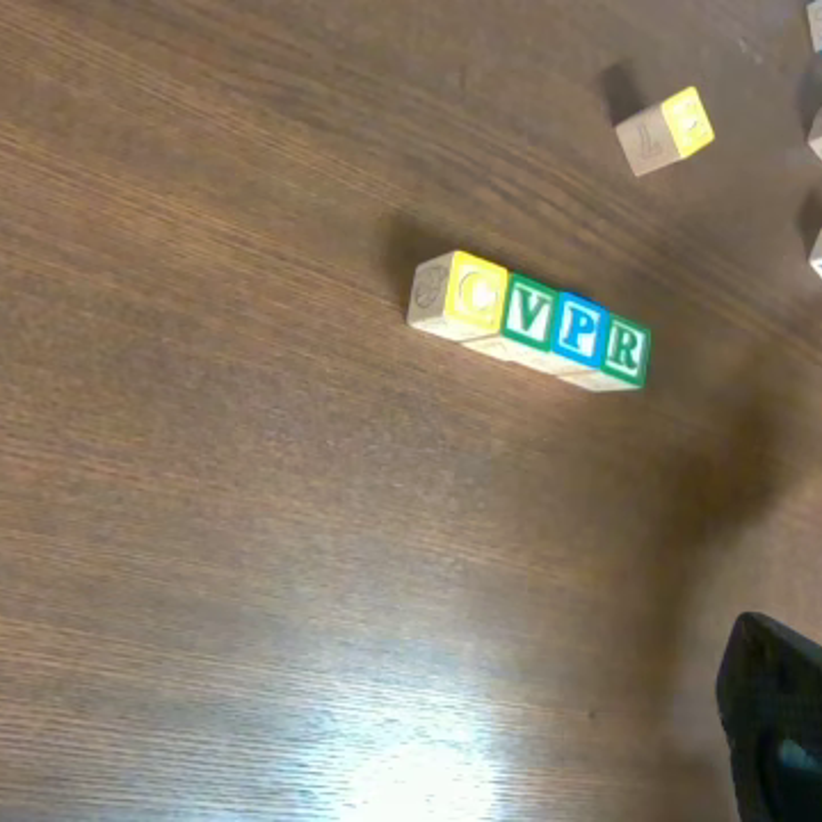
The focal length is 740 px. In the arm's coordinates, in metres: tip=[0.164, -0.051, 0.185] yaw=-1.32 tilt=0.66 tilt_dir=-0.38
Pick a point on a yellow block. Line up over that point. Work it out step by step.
Yellow block: at (686, 117)
Spot straight below the gripper: (82, 529)
Gap right in the picture ~ 0.295 m
Gap up in the picture ~ 0.207 m
Picture right, in the arm's axes = (cos(yaw), sin(yaw)) = (cos(-1.32), sin(-1.32)) = (0.248, -0.969)
Picture up, in the arm's axes = (-sin(yaw), cos(yaw)) = (0.969, 0.248)
Move = gap right * picture right + gap up * picture up = 0.295 * (0.248, -0.969) + 0.207 * (0.969, 0.248) = (0.274, -0.235) m
New position = tip + move = (0.164, -0.051) + (0.274, -0.235) = (0.438, -0.286) m
Distance to move = sqrt(0.274**2 + (-0.235)**2) = 0.361 m
Lined up before the move (within 0.02 m)? 0.361 >= 0.02, so no
